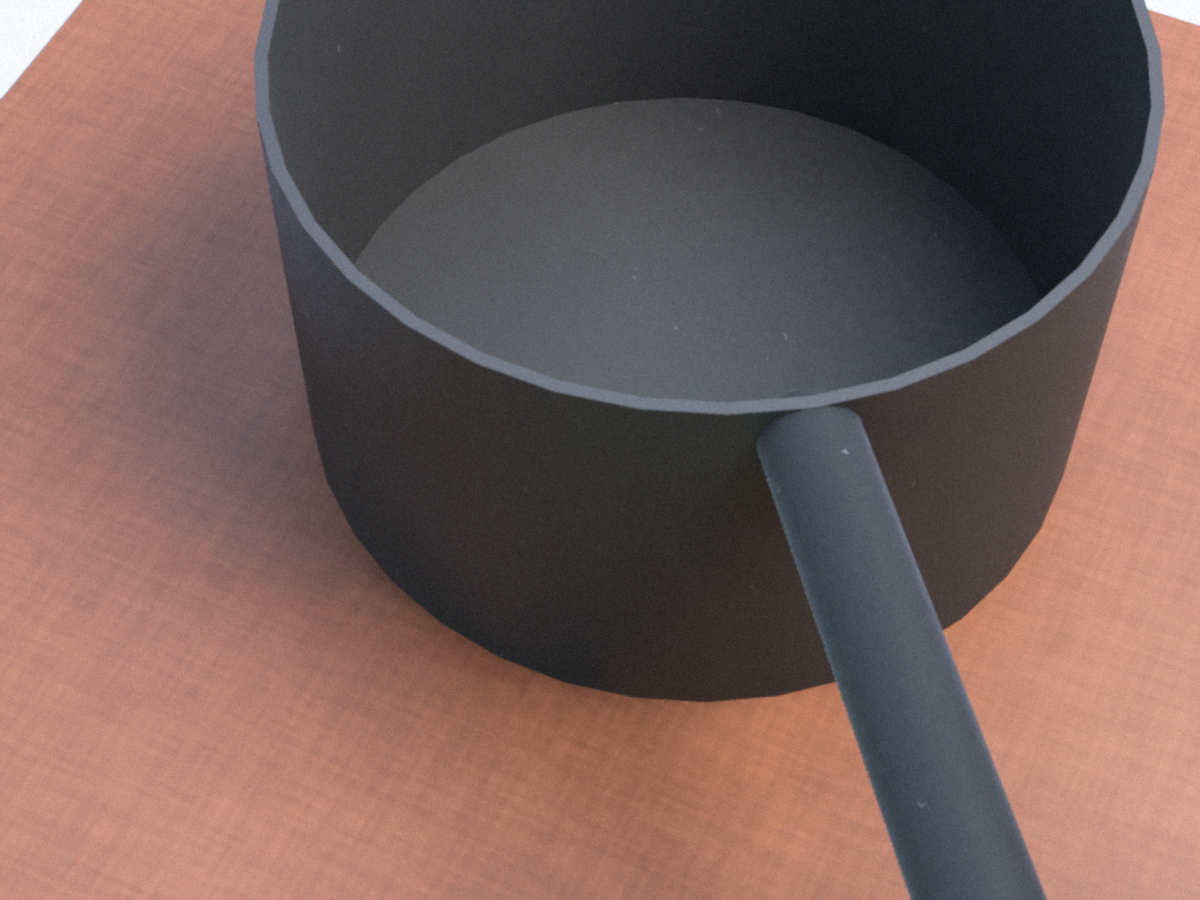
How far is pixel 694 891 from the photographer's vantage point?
0.587m

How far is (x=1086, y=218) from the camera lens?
0.640m

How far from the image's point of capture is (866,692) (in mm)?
473

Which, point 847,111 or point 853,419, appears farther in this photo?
point 847,111

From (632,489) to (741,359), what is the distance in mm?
133

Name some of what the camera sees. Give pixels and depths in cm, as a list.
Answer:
- pot (715, 280): 68.8 cm

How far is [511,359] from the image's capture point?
2.204 feet

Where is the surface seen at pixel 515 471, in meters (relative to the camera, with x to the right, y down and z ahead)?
(-0.018, 0.005, 0.555)

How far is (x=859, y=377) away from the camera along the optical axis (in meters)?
0.669

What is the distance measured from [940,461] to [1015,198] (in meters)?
0.146

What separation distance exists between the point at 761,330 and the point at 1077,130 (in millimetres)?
96

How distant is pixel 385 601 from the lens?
0.633m

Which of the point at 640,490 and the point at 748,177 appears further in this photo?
the point at 748,177

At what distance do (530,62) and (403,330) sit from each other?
0.184 meters

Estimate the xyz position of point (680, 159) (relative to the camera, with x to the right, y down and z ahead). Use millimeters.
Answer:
(22, -78, 713)

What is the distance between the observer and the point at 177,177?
28.09 inches

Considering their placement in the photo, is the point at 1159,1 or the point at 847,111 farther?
the point at 1159,1

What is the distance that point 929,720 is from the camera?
0.463m
